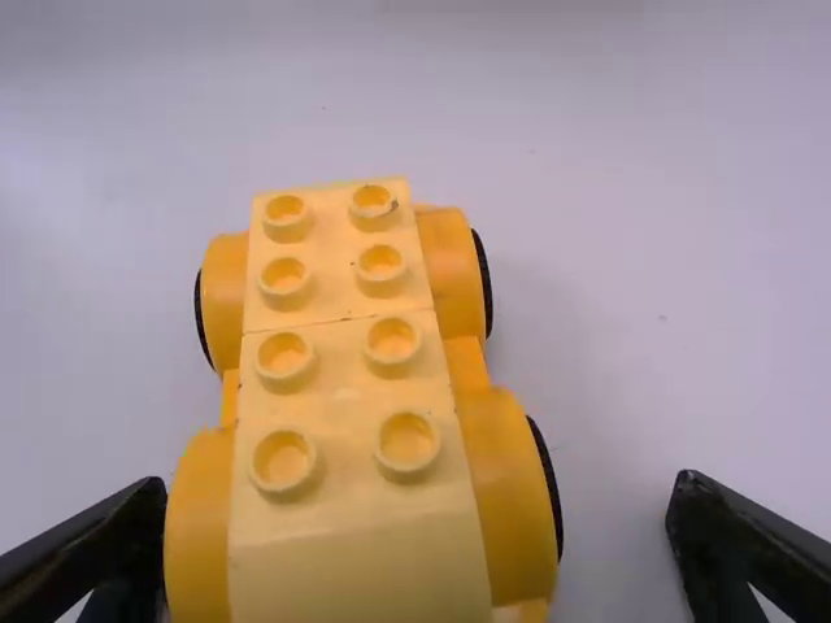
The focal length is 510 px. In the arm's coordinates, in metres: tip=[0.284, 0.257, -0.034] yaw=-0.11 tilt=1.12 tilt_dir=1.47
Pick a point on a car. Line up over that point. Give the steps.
Car: at (344, 378)
Spot straight below the gripper: (420, 504)
Gap right in the picture ≈ -0.010 m
Gap up in the picture ≈ 0.008 m
Picture right, in the arm's axes = (cos(yaw), sin(yaw)) = (cos(-0.11), sin(-0.11)) = (0.994, -0.110)
Picture up, in the arm's axes = (-sin(yaw), cos(yaw)) = (0.110, 0.994)
Move = gap right × picture right + gap up × picture up = -0.010 × (0.994, -0.110) + 0.008 × (0.110, 0.994) = (-0.009, 0.009) m
New position = tip + move = (0.284, 0.257) + (-0.009, 0.009) = (0.275, 0.266) m
Distance to move = √((-0.009)² + 0.009²) = 0.013 m
Already lined up (within 0.02 m)? 0.013 < 0.02, so yes
